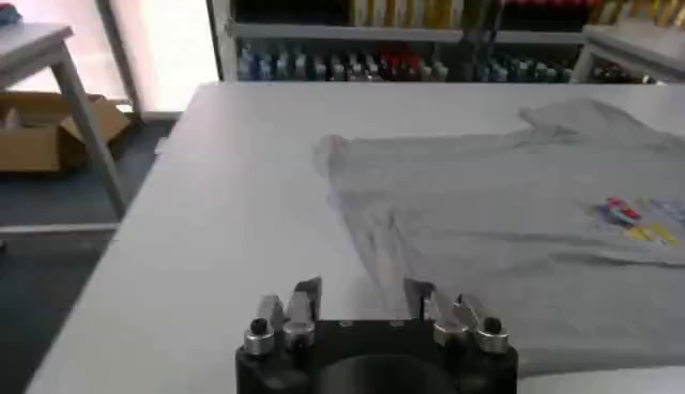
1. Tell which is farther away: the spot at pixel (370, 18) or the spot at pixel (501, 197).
The spot at pixel (370, 18)
